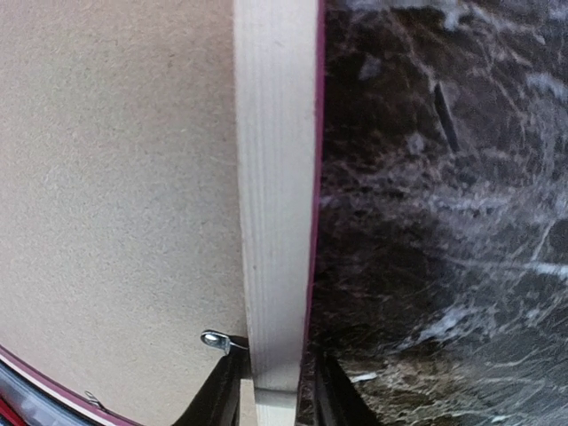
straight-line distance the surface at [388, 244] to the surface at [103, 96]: 3.4 inches
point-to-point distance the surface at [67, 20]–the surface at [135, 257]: 3.0 inches
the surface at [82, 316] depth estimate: 4.3 inches
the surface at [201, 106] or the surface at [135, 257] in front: the surface at [201, 106]
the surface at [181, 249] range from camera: 3.3 inches
